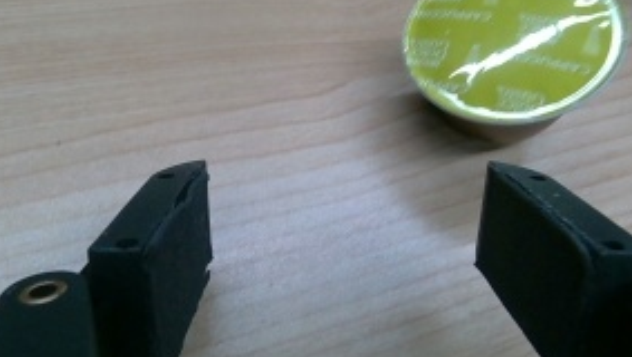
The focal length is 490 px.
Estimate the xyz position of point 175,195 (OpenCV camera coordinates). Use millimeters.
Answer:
(-23, 3, 79)

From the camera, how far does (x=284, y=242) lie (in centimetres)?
12.4

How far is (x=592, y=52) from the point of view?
0.385 feet

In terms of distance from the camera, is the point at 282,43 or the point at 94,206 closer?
the point at 94,206

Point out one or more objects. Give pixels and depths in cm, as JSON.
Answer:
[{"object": "green foil-topped capsule", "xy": [512, 36], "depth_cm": 12.5}, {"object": "table", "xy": [50, 36], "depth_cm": 15.1}]

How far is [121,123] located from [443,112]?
0.323 ft

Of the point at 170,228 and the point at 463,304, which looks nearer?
the point at 170,228

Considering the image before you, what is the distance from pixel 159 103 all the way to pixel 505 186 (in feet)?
0.331

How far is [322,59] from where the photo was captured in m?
0.163

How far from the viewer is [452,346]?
11.5cm

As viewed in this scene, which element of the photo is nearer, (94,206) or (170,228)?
(170,228)

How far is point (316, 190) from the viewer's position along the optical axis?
0.438 feet

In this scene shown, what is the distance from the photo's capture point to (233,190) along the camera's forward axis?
5.11 inches

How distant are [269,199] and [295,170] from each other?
0.012 metres

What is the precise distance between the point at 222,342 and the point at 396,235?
2.04 inches

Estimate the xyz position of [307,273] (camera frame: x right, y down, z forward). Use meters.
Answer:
(-0.002, 0.023, 0.120)

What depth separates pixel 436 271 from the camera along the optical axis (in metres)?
0.125

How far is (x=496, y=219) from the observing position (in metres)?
0.089
